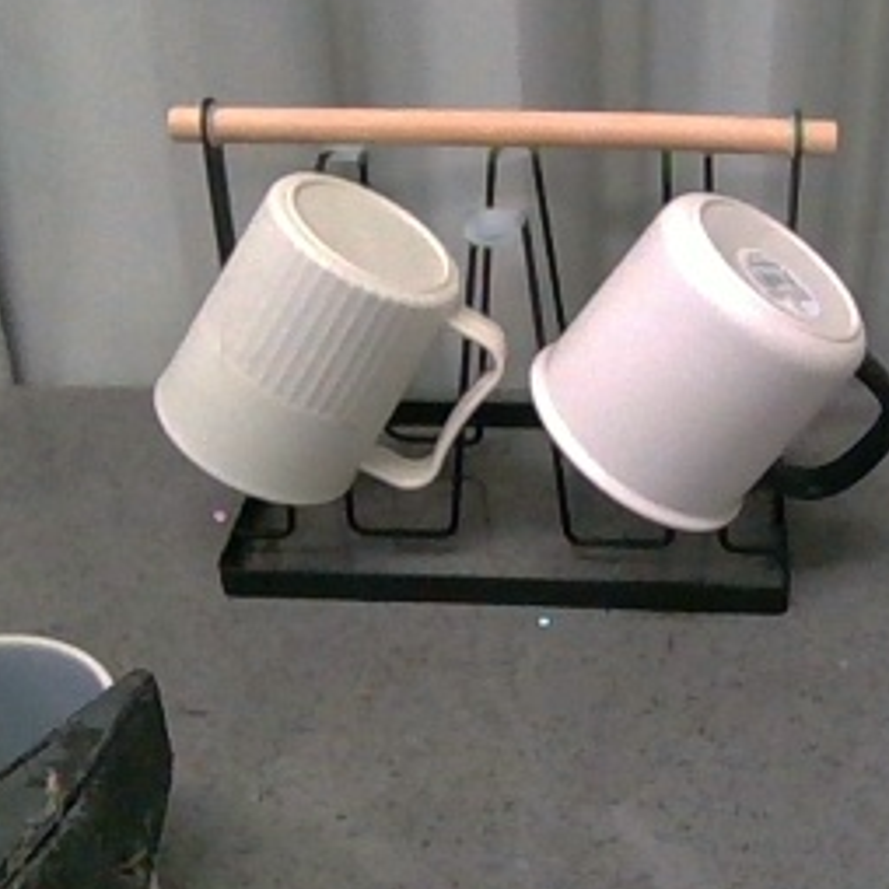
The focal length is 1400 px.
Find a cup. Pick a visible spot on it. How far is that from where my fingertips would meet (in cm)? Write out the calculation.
Where the fingertips would meet: at (710, 708), depth ≈ 10.0 cm
Cup: at (330, 306), depth ≈ 46.8 cm
Forward = object depth - fingertip depth = 46.8 - 10.0 = 36.8 cm
Right of the fingertips ≈ -9.9 cm
Down from the fingertips ≈ -5.2 cm
Straight-line distance = √(forward² + right² + down²) = √(36.8² + (-9.9)² + (-5.2)²) = 38.5 cm
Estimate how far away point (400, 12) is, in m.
0.626
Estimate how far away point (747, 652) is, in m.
0.530
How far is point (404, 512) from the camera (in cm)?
59.7
